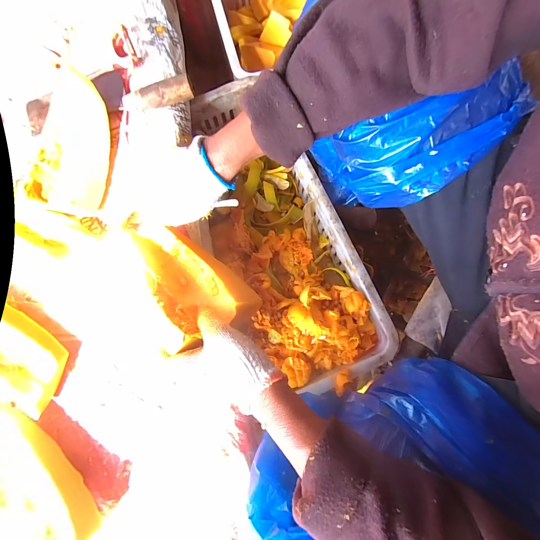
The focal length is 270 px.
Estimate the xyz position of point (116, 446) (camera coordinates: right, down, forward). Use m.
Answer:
(-0.183, 0.212, 0.329)

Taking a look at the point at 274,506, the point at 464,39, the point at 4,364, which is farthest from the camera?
the point at 4,364

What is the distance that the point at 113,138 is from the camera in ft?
1.301

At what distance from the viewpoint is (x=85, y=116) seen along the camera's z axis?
0.383 meters

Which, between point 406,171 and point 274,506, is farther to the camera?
point 406,171

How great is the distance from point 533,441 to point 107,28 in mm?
724

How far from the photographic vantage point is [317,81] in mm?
226

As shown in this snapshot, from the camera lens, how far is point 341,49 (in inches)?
8.45

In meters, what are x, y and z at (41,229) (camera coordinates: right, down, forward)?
(-0.293, -0.052, 0.352)

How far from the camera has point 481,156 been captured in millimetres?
278

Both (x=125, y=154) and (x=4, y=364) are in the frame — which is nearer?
(x=4, y=364)

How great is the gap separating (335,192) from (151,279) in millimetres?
308

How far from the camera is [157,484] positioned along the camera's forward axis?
0.319m

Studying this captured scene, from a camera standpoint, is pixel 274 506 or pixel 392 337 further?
pixel 392 337

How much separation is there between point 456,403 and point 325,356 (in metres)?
0.189

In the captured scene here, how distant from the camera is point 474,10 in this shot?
16.9 cm

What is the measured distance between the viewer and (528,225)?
0.202 m

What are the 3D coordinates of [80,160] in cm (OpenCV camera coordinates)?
(-26.2, -15.1, 38.0)

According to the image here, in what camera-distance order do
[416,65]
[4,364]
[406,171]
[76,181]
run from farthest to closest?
[76,181] → [4,364] → [406,171] → [416,65]

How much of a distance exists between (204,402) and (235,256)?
22.1 centimetres

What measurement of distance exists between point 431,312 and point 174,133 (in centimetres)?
45.5

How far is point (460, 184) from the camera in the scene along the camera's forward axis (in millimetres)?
287

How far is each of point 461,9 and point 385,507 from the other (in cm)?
32.7
